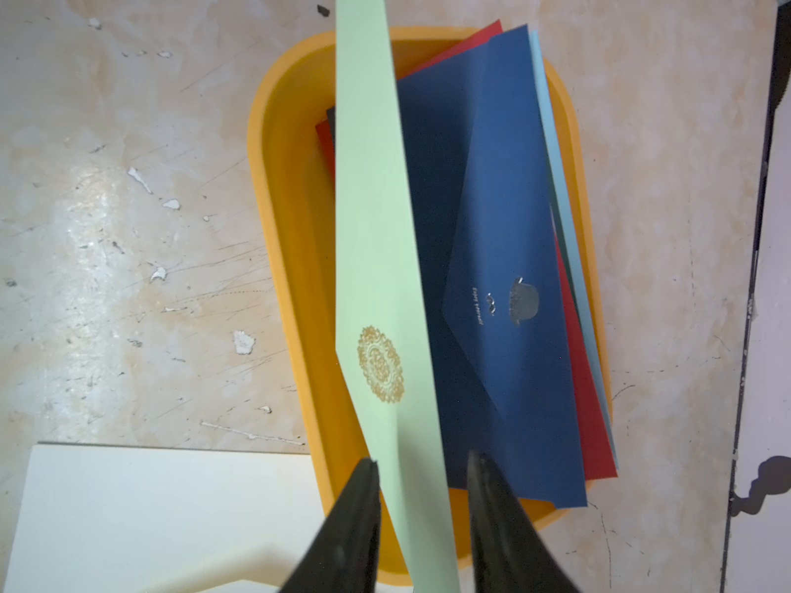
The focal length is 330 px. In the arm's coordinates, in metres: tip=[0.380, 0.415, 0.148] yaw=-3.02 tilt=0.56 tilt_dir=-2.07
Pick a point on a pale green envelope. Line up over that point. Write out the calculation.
Pale green envelope: at (383, 353)
Going straight down, the gripper lands at: (423, 470)
Error right in the image: about -0.008 m
Error up in the image: about 0.029 m
Image right, in the arm's axes = (cos(yaw), sin(yaw)) = (cos(-3.02), sin(-3.02)) = (-0.993, -0.121)
Image up, in the arm's axes = (-sin(yaw), cos(yaw)) = (0.121, -0.993)
Move = error right * image right + error up * image up = -0.008 * (-0.993, -0.121) + 0.029 * (0.121, -0.993) = (0.011, -0.028) m
New position = tip + move = (0.380, 0.415) + (0.011, -0.028) = (0.391, 0.387) m
Distance to move = sqrt(0.011^2 + (-0.028)^2) = 0.030 m
Lined up before the move (within 0.02 m)? 0.030 >= 0.02, so no
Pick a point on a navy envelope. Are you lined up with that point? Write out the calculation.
Navy envelope: at (443, 104)
Going straight down, the gripper lands at: (423, 470)
Error right in the image: about 0.029 m
Error up in the image: about 0.128 m
Image right, in the arm's axes = (cos(yaw), sin(yaw)) = (cos(-3.02), sin(-3.02)) = (-0.993, -0.121)
Image up, in the arm's axes = (-sin(yaw), cos(yaw)) = (0.121, -0.993)
Move = error right * image right + error up * image up = 0.029 * (-0.993, -0.121) + 0.128 * (0.121, -0.993) = (-0.013, -0.131) m
New position = tip + move = (0.380, 0.415) + (-0.013, -0.131) = (0.367, 0.284) m
Distance to move = sqrt((-0.013)^2 + (-0.131)^2) = 0.132 m
Lined up (within 0.02 m)? 0.132 >= 0.02, so no
